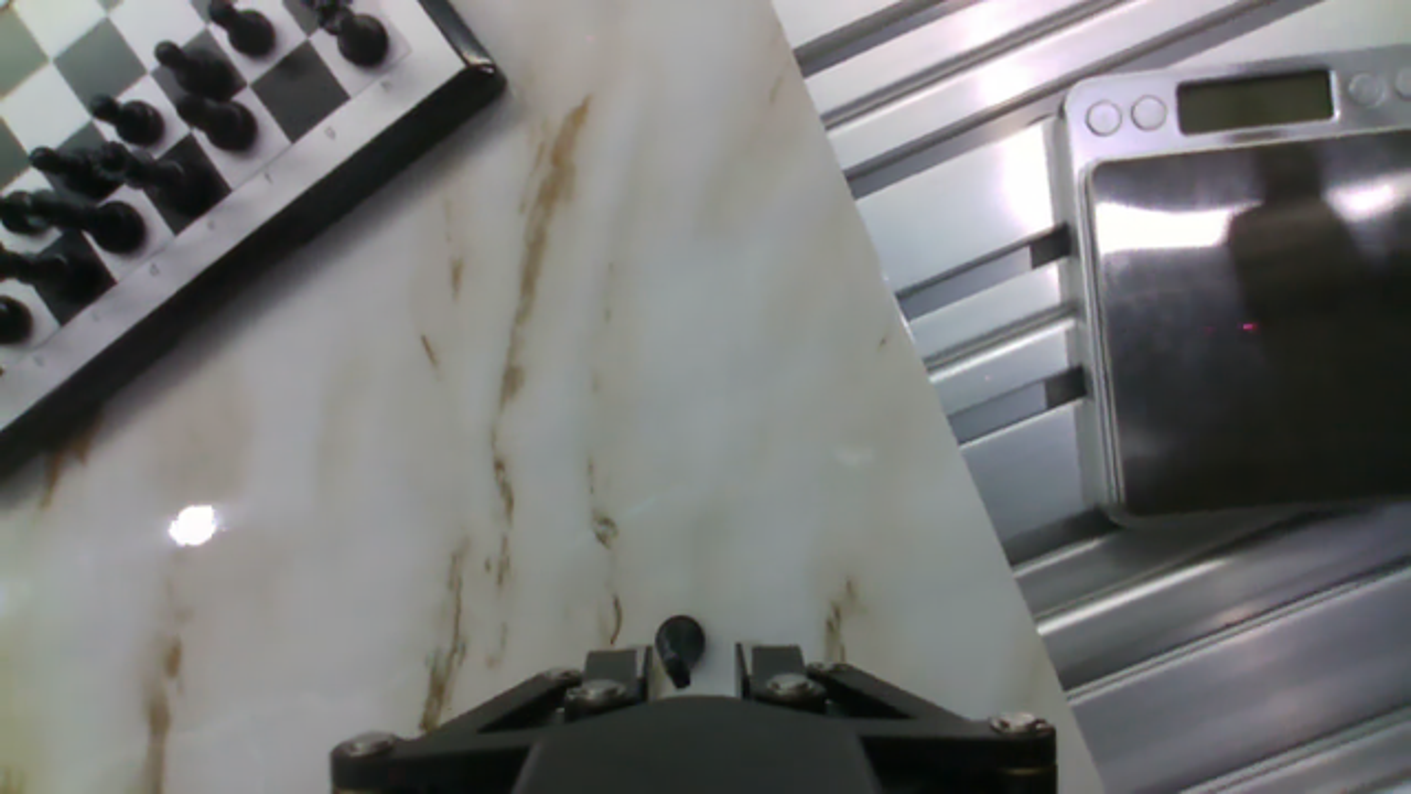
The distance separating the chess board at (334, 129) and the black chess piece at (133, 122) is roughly 2.3 inches.
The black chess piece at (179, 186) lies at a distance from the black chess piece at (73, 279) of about 1.7 inches.
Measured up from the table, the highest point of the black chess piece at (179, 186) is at 1.7 inches.
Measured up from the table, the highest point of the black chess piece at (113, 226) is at 0.9 inches.
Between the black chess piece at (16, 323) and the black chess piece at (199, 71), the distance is 3.7 inches.
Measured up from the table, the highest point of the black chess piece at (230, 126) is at 0.9 inches.
